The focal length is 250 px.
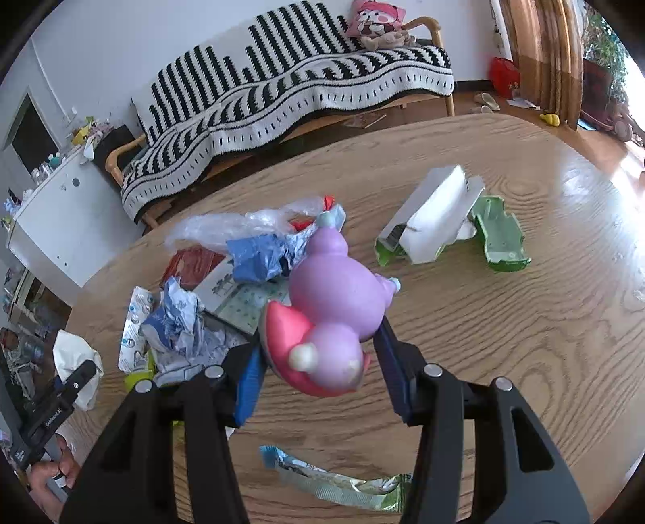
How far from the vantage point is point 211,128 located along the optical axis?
0.780m

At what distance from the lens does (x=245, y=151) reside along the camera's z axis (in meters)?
0.857

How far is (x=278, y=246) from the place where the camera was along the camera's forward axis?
171mm

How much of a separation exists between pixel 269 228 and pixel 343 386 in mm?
153

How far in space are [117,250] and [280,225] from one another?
5.539 feet

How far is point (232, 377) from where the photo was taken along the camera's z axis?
8.0 cm

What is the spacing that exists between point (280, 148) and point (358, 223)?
1.377 meters

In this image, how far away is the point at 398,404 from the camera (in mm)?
77

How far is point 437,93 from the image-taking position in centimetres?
77.1

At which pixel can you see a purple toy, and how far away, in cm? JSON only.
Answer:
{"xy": [335, 319], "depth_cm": 11.1}

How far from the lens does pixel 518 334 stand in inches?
5.04

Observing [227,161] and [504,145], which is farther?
[227,161]

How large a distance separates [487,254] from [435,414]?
5.12 inches

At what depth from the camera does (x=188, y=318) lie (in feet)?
0.482

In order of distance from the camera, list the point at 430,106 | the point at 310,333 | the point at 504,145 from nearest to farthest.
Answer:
the point at 310,333 → the point at 504,145 → the point at 430,106

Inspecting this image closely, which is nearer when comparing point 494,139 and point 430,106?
point 494,139

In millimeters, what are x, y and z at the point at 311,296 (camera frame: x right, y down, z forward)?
(-6, 15, 115)

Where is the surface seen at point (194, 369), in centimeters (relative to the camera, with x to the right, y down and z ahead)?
(-8.8, 7.2, 14.1)
